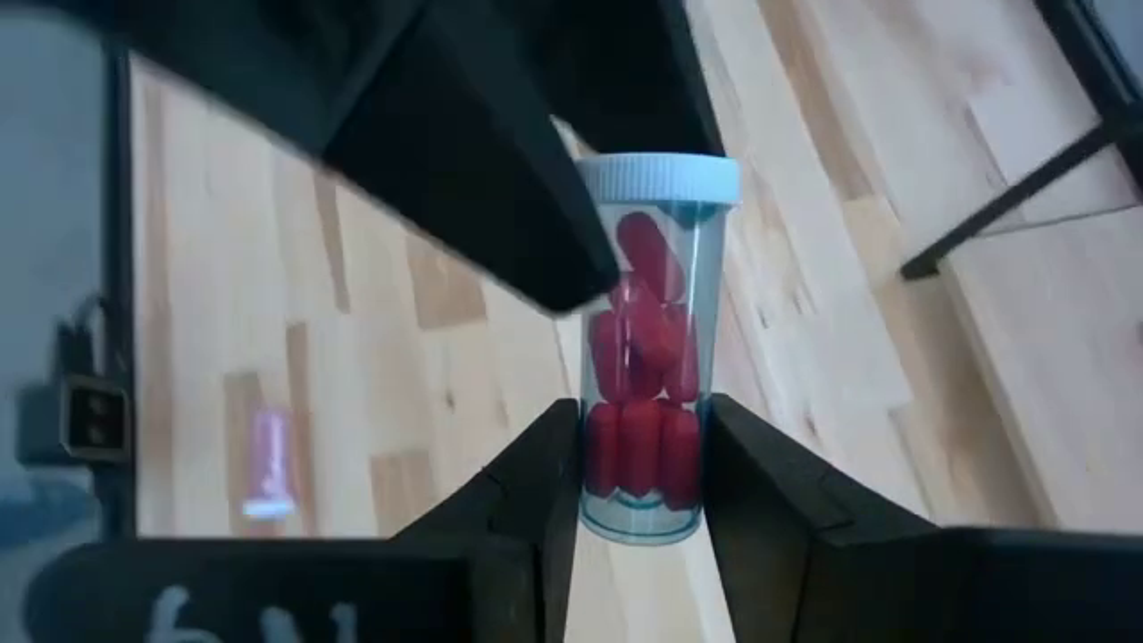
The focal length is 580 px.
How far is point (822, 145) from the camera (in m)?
0.434
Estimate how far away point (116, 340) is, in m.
0.381
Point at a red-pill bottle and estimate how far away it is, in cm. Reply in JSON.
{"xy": [665, 195], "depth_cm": 8.7}
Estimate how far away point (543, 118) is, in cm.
6.9
